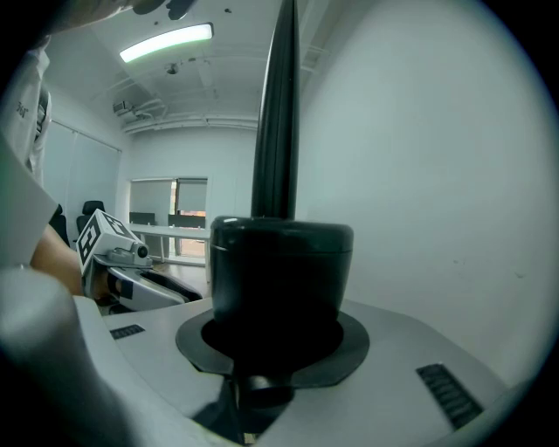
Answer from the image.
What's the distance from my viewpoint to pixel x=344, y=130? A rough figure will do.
0.8 m
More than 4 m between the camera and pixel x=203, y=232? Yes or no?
no
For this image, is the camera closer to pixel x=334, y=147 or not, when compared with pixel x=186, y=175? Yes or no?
yes
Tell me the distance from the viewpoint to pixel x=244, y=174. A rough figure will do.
2.5 m
